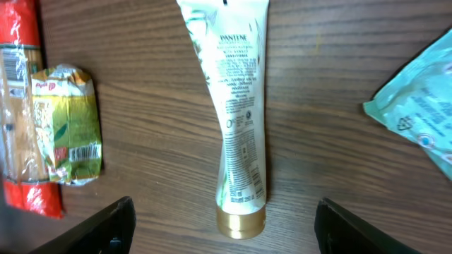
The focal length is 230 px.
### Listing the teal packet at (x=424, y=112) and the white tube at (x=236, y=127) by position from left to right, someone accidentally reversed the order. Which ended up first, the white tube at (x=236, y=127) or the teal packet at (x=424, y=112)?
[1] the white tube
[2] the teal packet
2

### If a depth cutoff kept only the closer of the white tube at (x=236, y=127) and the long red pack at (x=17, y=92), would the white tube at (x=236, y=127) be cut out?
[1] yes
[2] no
2

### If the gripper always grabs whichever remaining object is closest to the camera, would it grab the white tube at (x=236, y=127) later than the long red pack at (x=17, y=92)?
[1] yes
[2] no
2

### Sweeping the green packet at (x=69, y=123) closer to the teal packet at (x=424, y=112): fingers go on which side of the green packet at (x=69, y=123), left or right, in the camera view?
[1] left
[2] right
1

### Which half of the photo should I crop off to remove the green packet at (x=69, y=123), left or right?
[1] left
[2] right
1

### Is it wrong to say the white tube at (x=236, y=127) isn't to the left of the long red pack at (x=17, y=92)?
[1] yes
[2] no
2

